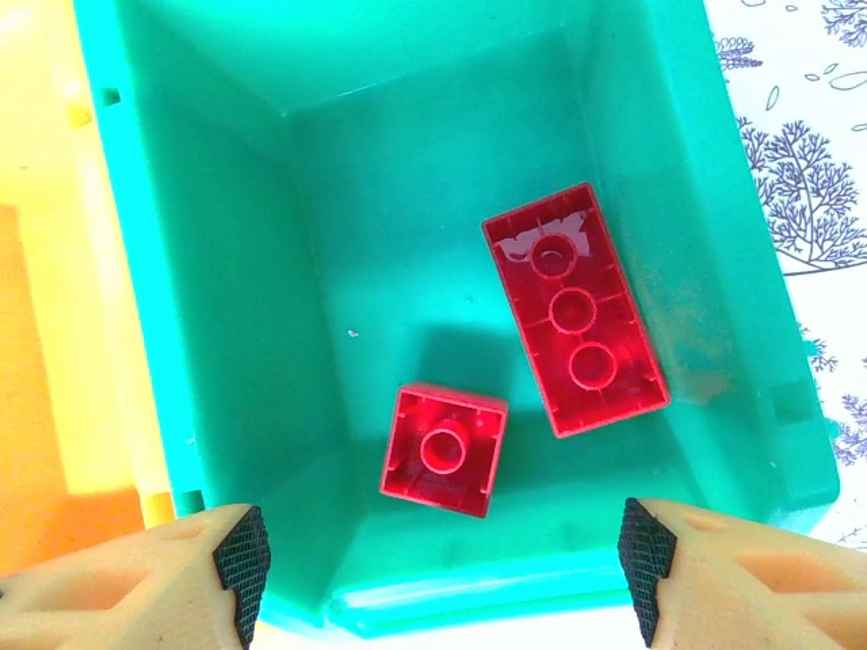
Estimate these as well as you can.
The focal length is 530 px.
- To centre the red lego at pixel x=594, y=364 in the shot, which way should the camera pan, right or left?
= right
- From the camera's view, to sweep the red lego at pixel x=594, y=364 away from the gripper, do you sweep to the right?
= yes
